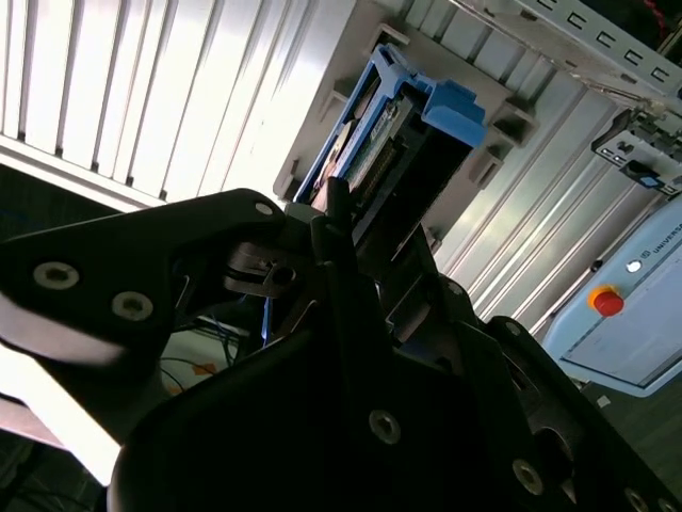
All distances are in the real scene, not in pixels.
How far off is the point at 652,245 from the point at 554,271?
4.24 inches

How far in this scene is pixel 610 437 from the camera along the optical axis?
0.09m

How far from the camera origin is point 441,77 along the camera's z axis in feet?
1.36

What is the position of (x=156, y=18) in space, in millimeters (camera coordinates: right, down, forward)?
(-175, -224, 398)

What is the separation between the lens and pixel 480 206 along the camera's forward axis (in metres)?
0.49

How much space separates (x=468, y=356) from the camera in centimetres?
9.1

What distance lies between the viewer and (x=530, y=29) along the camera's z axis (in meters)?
0.29

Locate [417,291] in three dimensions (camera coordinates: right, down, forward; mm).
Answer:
(23, 12, 128)

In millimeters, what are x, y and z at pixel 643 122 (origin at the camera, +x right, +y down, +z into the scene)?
(228, -99, 314)

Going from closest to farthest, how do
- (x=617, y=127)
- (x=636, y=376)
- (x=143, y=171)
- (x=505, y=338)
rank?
(x=505, y=338)
(x=617, y=127)
(x=143, y=171)
(x=636, y=376)

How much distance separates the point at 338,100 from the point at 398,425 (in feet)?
1.30

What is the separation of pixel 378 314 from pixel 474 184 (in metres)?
0.41

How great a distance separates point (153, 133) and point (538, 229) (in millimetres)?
456

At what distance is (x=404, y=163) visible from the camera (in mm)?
129

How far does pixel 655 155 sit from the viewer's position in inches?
12.61

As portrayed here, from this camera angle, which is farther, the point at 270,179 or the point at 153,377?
the point at 270,179

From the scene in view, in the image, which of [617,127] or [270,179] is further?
[270,179]

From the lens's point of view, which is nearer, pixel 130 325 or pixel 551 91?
pixel 130 325

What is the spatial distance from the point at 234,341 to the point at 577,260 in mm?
1180

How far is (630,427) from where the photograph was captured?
2.01 m

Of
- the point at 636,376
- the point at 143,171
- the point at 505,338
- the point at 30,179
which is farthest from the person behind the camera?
the point at 30,179

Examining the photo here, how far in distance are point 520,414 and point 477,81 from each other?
15.81 inches

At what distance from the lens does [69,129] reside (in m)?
0.46
